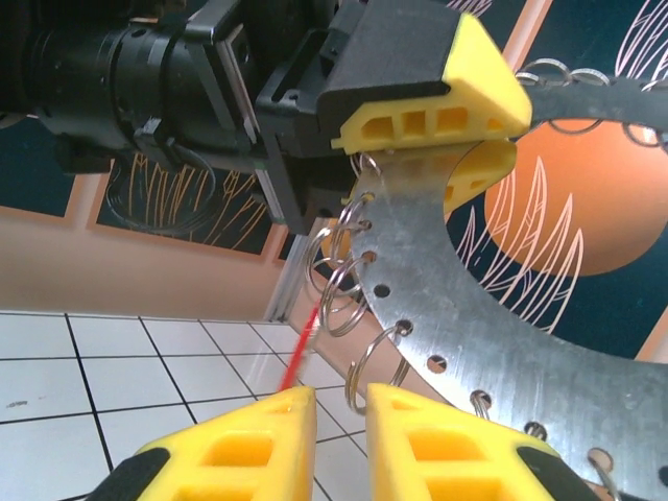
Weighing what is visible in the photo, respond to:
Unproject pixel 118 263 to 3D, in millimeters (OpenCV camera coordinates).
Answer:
(-348, 14, 663)

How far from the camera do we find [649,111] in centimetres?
13.2

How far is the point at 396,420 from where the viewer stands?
72 mm

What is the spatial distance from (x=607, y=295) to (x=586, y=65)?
30.8cm

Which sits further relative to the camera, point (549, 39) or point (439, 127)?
point (549, 39)

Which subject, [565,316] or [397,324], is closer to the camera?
[397,324]

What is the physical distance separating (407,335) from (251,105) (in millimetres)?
89

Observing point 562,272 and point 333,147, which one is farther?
point 562,272

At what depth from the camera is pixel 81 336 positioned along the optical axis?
537 millimetres

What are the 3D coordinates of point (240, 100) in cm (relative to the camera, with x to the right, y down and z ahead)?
(-3.0, -5.0, 13.3)

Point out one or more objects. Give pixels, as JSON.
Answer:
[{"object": "keyring", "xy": [376, 370]}, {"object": "red key", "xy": [301, 350]}]

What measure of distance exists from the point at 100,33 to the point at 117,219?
544mm

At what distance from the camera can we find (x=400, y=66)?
12.0cm

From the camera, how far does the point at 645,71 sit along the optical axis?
498mm

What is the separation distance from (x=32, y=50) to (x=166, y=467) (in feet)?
0.592

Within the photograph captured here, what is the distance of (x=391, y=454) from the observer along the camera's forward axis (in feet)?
0.204

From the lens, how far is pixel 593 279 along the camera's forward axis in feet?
1.689

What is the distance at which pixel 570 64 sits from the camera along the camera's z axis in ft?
1.839
